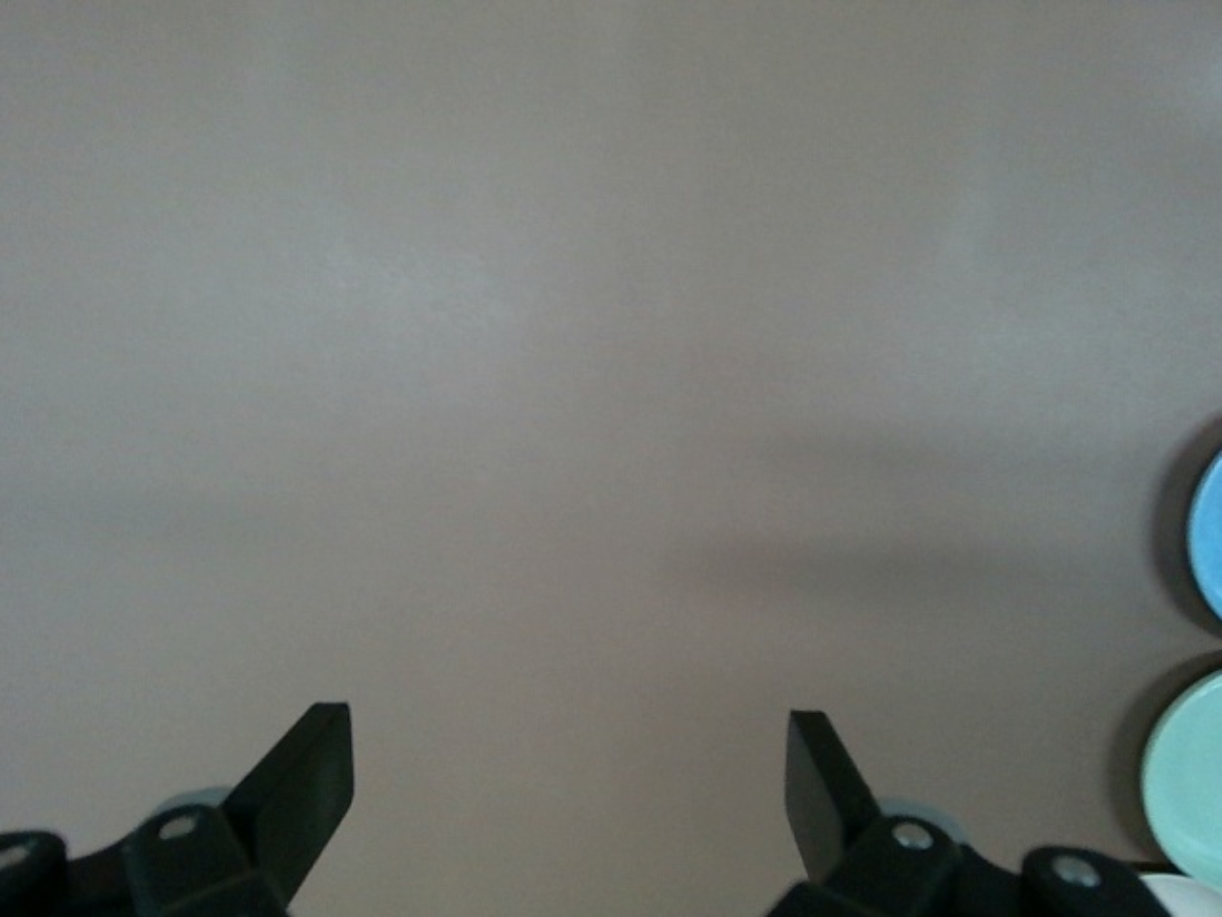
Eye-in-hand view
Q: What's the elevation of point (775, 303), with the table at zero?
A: about 0.0in
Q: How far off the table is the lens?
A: about 22.1in
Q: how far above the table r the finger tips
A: about 16.0in
